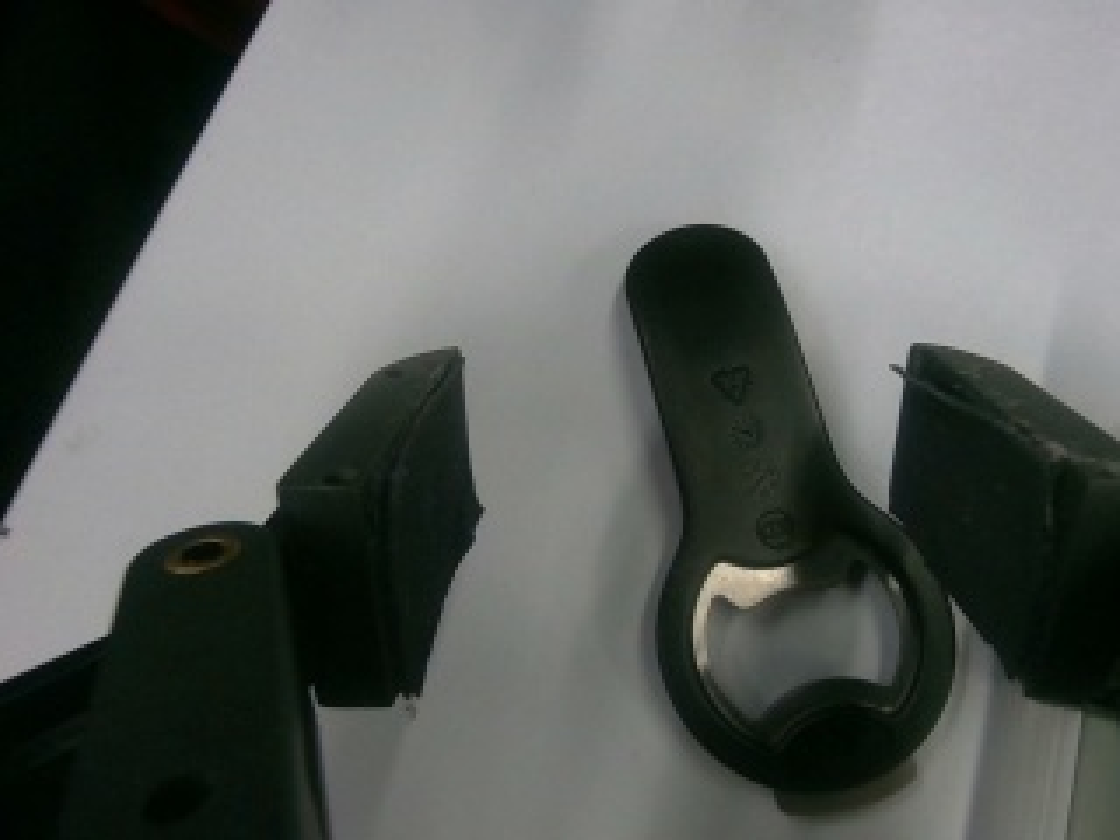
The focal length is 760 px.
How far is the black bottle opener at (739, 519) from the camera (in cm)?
11.9
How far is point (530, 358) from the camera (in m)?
0.14
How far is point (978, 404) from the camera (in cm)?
8.5
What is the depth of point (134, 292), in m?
0.15
